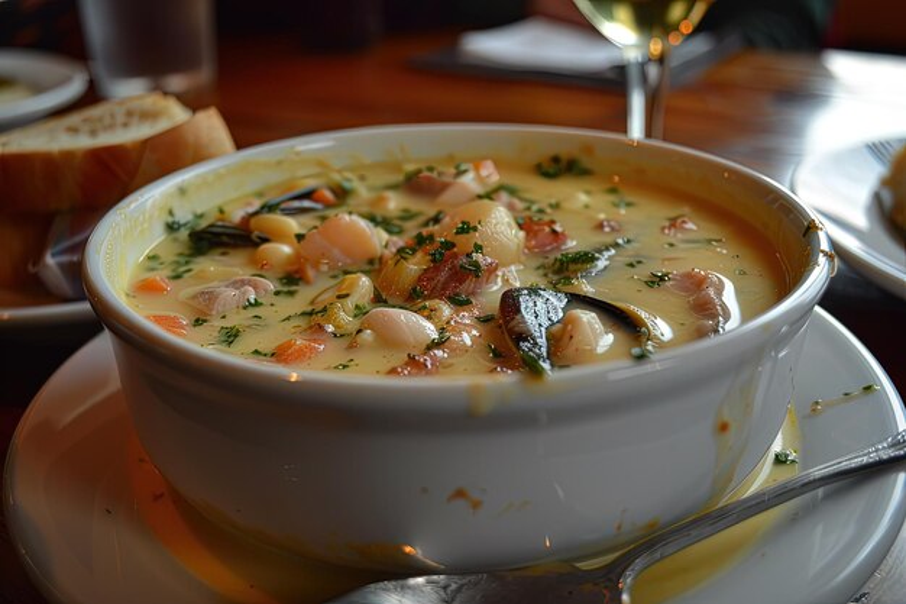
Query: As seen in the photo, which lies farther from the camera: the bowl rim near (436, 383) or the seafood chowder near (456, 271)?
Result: The seafood chowder.
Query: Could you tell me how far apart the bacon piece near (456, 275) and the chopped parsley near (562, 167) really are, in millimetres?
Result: 86 millimetres.
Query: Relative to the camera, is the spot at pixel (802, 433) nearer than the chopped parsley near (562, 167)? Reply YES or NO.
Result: YES.
